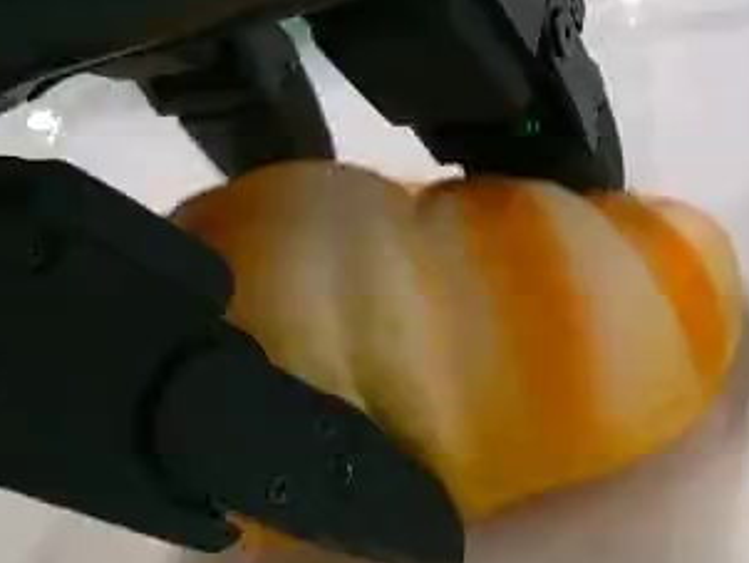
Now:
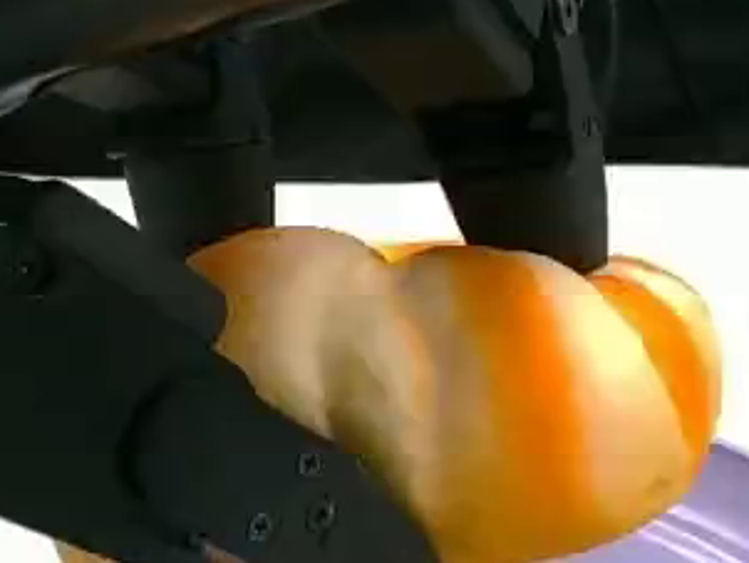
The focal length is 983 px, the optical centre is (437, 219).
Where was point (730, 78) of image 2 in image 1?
out of view
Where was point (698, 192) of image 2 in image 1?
out of view
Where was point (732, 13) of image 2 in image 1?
out of view
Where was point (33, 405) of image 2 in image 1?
on the gripper
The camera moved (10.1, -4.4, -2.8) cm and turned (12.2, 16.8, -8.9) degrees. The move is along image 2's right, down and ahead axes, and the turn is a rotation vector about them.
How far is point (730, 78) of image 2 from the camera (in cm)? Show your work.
Same point in image 1: out of view, so can't triangulate
Estimated depth ≈ 65.2 cm
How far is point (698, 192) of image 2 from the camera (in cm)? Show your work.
Same point in image 1: out of view, so can't triangulate
Estimated depth ≈ 46.0 cm
